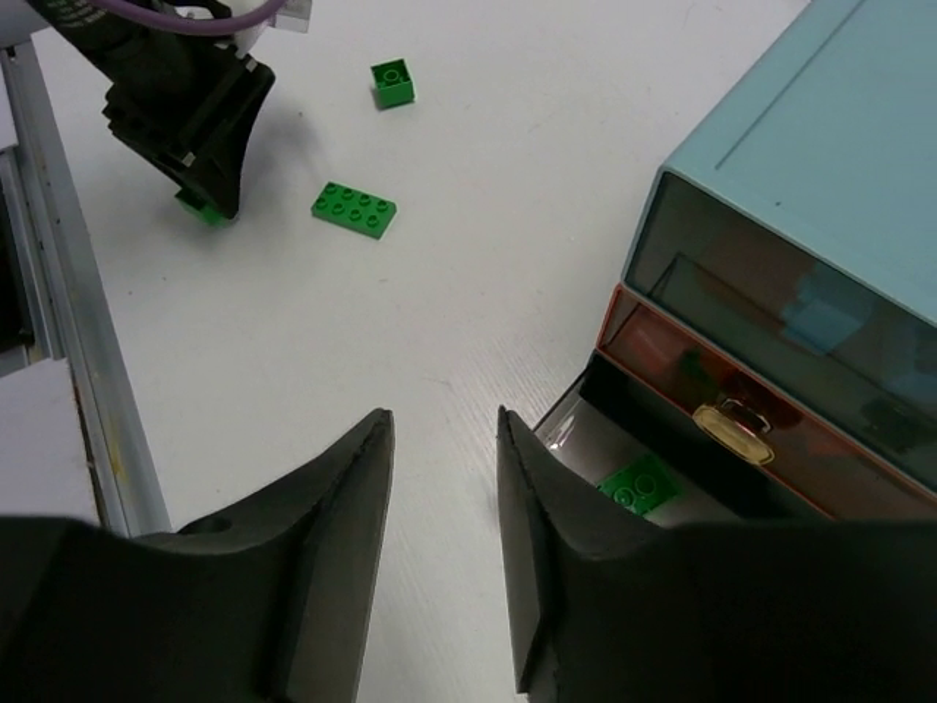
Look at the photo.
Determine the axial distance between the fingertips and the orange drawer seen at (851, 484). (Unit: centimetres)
3.5 centimetres in the pointing direction.
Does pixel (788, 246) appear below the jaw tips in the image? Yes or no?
No.
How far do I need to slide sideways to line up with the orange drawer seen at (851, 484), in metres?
My estimate is 0.174 metres right.
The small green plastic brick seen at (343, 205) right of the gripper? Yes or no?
no
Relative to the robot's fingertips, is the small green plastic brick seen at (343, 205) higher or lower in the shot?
In the shot, the small green plastic brick seen at (343, 205) appears higher than the robot's fingertips.
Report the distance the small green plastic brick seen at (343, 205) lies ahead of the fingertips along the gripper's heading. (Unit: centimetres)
That'd be 30.9 centimetres.
